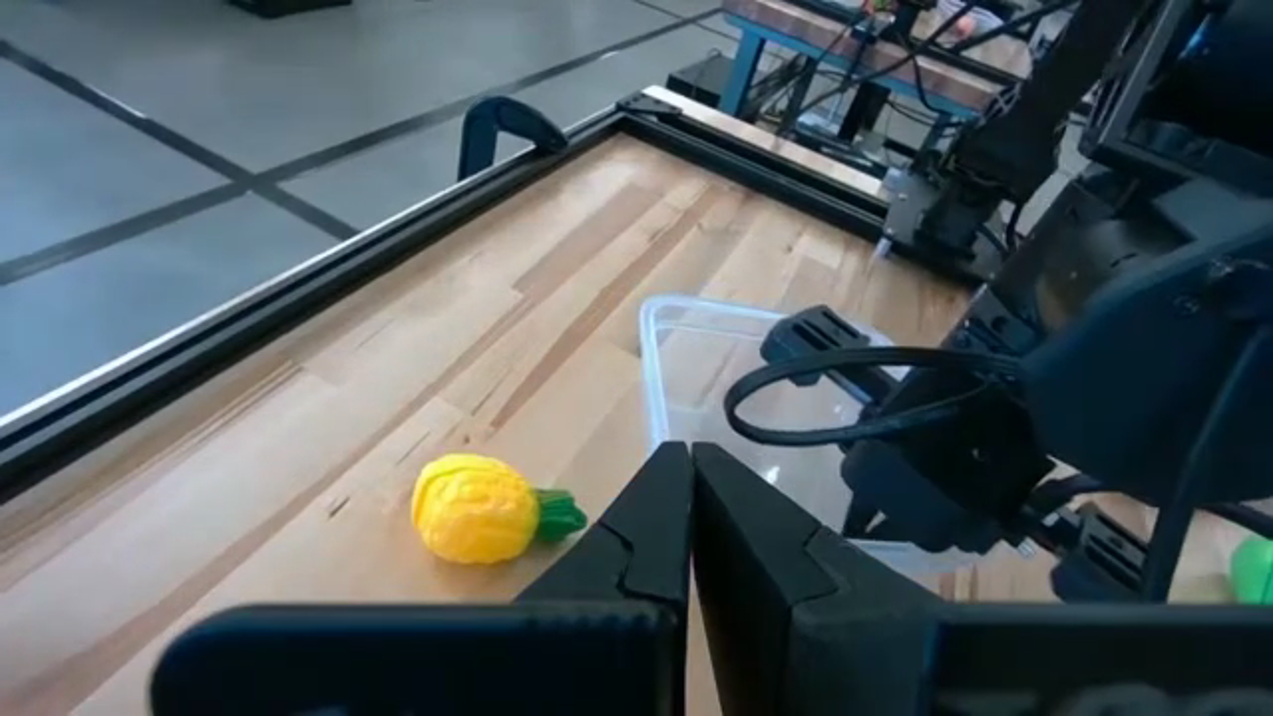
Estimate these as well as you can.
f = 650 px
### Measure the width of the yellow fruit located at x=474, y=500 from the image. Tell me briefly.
About 5.5 centimeters, judging by the image.

